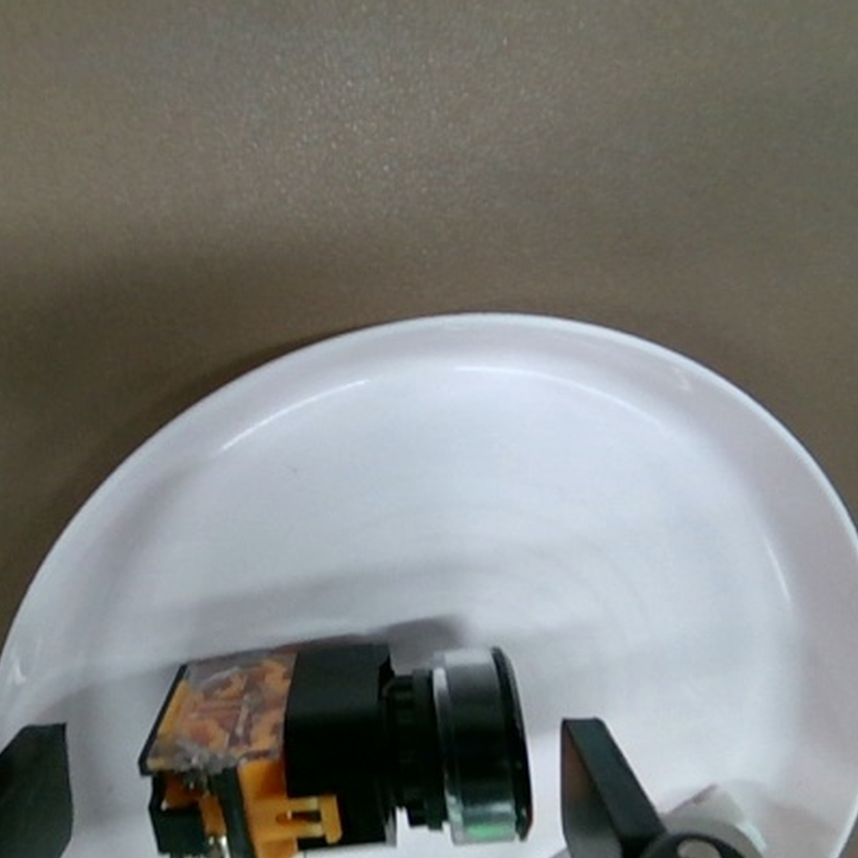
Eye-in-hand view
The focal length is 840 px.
- What is the distance that the fingertips are from the orange switch near (333, 764)? Reply in plain English.
- Estimated at 2 centimetres.
- What is the distance that the fingertips are from the pink plate near (688, 492)? Reply in plain English.
- Estimated at 9 centimetres.
